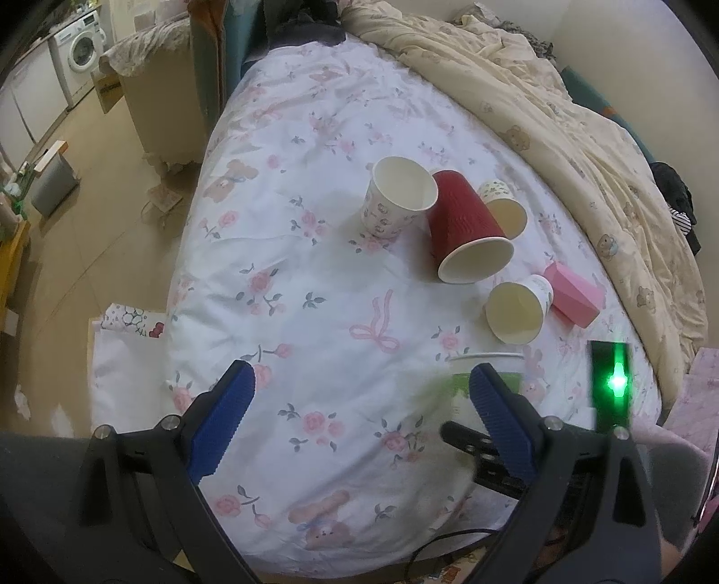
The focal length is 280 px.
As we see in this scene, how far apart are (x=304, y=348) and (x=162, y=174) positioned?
38.87 inches

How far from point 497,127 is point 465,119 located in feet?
0.235

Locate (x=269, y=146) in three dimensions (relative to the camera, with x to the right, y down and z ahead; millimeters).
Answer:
(-115, -179, 302)

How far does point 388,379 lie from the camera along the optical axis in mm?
241

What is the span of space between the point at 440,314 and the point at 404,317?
0.144 feet

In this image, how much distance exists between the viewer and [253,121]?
31.2 centimetres

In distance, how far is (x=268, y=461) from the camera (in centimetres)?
17.6

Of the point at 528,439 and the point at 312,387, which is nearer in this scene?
the point at 528,439

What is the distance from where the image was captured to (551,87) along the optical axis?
2.416 feet

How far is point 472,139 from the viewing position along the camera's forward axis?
450 mm

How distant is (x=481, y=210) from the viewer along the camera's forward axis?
0.861 feet

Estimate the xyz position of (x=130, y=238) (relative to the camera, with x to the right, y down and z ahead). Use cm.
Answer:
(-78.2, -17.0, 68.7)

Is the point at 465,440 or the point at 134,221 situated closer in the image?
the point at 465,440

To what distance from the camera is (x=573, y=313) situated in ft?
1.022

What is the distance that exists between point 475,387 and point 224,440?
0.335ft

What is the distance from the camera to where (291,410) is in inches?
8.15
